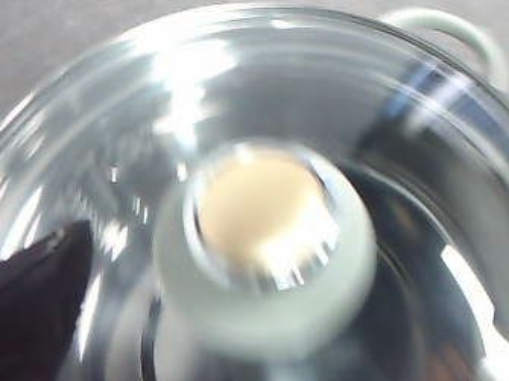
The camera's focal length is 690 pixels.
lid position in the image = (102, 143)
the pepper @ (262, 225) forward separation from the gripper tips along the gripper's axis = Not in the image.
